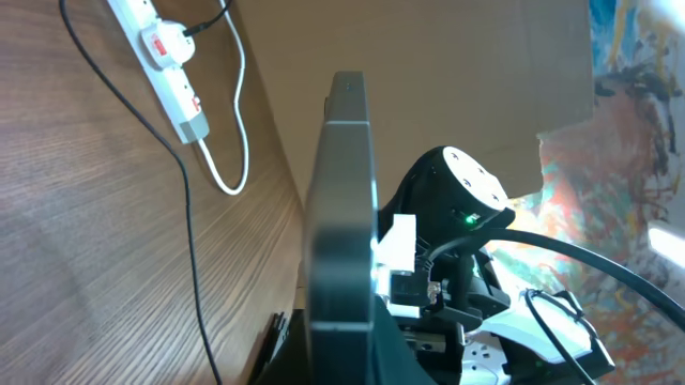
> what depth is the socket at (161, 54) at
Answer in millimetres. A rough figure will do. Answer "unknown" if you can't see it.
Approx. 404 millimeters.
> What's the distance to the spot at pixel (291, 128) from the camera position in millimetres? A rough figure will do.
Approx. 905 millimeters.
